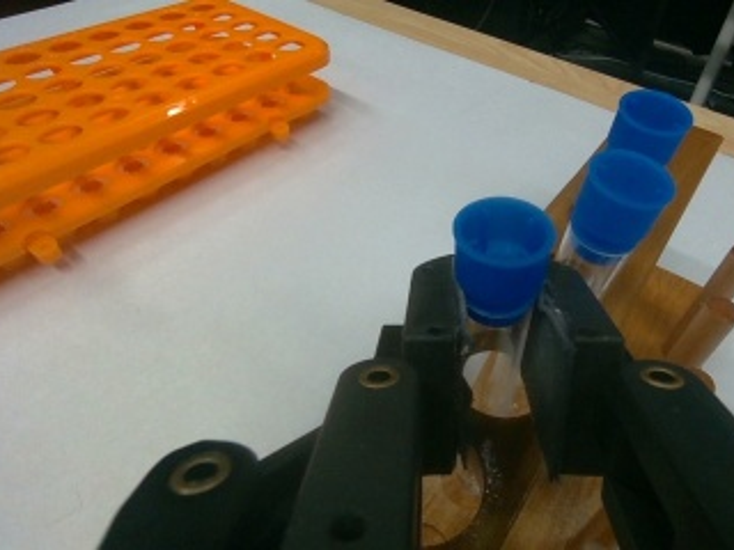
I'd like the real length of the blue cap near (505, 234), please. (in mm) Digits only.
22
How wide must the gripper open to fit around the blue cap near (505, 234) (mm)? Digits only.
14
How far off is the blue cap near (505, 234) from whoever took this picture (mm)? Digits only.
82
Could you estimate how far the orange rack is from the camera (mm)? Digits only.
247
